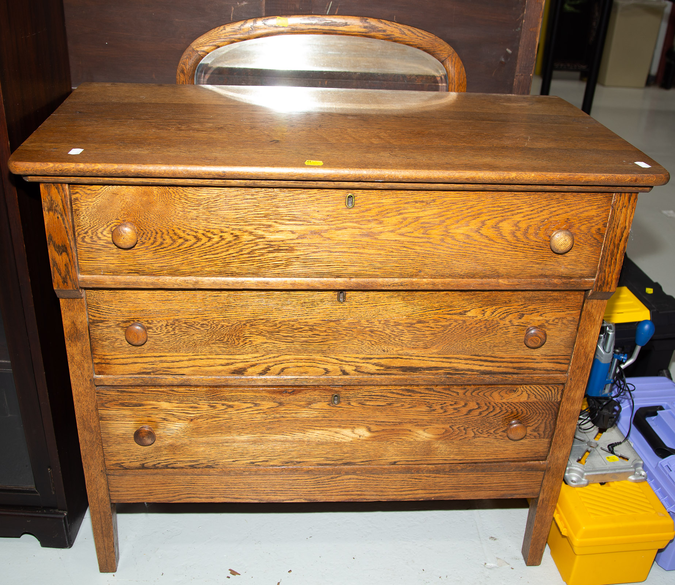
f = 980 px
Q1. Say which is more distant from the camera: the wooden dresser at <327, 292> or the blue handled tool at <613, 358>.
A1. The blue handled tool is the farther one.

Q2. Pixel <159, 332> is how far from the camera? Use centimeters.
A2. About 169.2 centimeters from the camera.

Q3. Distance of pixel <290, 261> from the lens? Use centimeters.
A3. I'd estimate 164.5 centimeters.

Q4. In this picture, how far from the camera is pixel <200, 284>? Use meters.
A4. Somewhere near 1.650 meters.

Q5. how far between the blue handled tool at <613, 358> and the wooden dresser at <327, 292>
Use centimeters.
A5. Just about 73.7 centimeters.

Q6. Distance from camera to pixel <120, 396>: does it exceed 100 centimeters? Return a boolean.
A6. True

